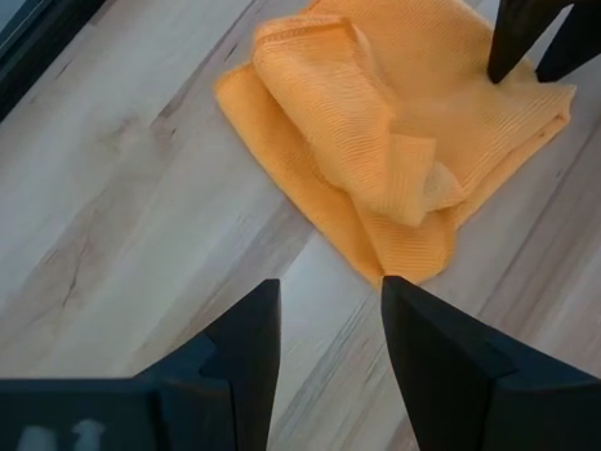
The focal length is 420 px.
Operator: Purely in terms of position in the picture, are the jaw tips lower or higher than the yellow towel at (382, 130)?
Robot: Lower
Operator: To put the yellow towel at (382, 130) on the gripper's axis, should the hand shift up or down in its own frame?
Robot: Up
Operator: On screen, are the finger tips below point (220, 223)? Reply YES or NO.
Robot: YES
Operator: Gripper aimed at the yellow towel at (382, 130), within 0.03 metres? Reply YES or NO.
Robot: NO
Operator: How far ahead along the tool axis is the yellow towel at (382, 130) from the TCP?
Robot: Approximately 124 millimetres
